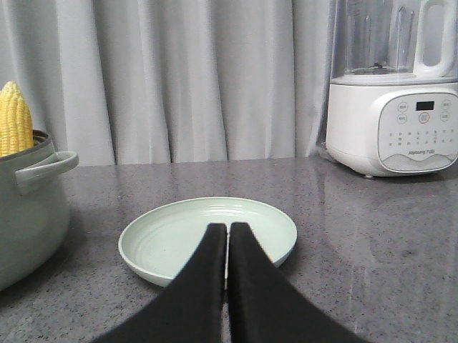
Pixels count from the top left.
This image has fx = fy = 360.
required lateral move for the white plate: Left.
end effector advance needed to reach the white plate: 24.9 centimeters.
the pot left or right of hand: Left.
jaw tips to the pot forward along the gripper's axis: 20.9 centimeters.
